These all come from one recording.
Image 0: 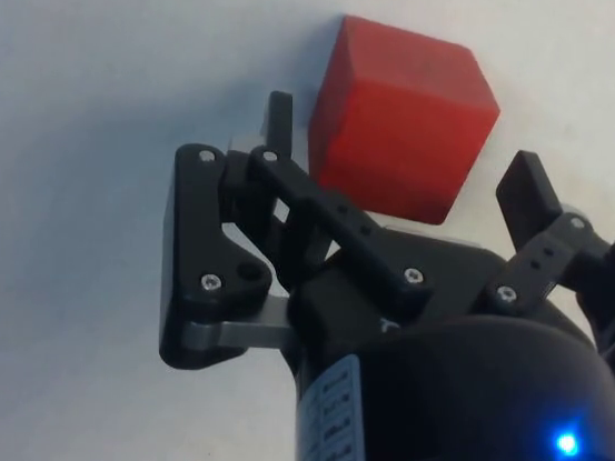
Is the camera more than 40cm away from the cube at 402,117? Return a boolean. false
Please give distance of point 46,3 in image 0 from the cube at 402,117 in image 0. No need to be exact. It comes to 13cm.
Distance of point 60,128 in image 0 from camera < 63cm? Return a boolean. true
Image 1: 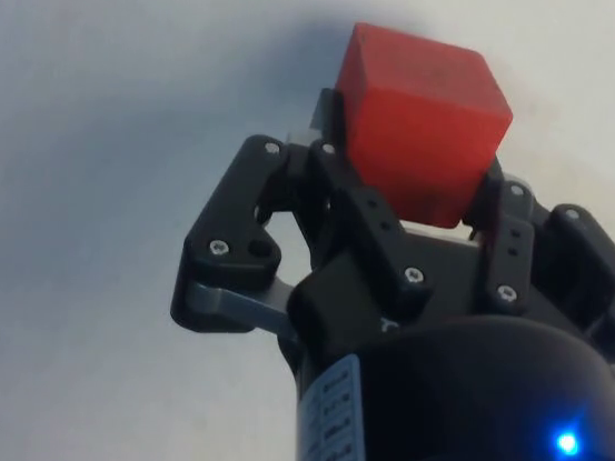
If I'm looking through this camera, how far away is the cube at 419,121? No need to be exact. I'd estimate 19cm.
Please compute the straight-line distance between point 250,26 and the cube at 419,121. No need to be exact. Around 12cm.
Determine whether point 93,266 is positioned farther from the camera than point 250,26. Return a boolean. true
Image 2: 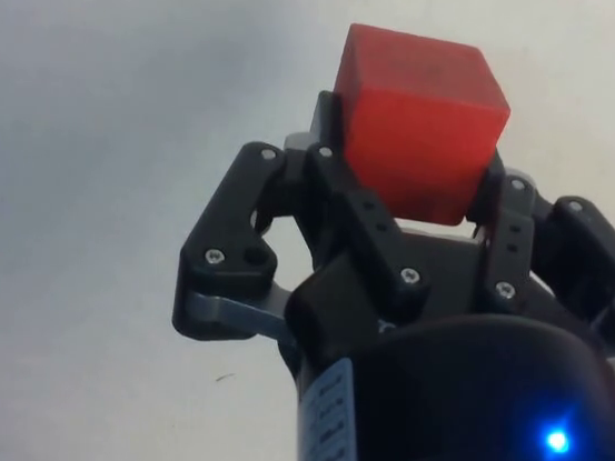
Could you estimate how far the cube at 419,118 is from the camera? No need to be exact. About 18cm from the camera.
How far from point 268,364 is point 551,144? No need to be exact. Close to 26cm.
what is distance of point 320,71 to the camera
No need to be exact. 37cm from the camera.
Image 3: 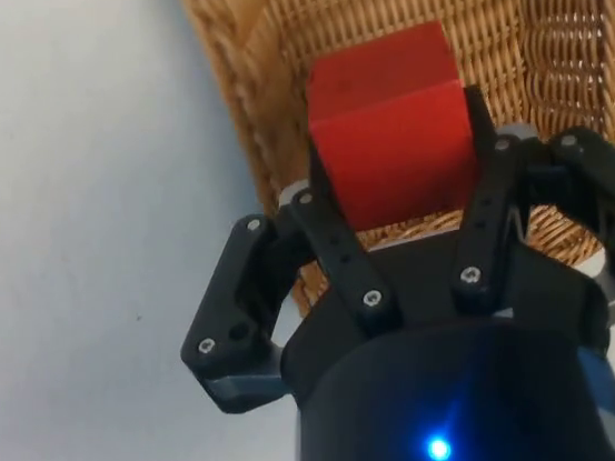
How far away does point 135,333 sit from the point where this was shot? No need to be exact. Close to 44cm.
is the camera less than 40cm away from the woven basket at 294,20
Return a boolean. true
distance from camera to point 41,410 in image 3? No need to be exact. Somewhere near 46cm.
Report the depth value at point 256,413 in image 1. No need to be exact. Close to 43cm.
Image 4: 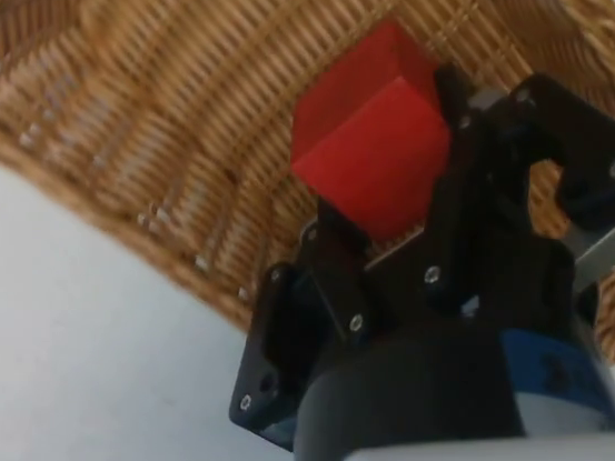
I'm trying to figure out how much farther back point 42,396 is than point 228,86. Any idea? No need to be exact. 13cm.
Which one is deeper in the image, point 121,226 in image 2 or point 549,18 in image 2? I'd go with point 121,226 in image 2.
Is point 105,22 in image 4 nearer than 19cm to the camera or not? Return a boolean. false
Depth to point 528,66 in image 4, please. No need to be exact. Approximately 28cm.
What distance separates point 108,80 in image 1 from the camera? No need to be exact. Somewhere near 29cm.
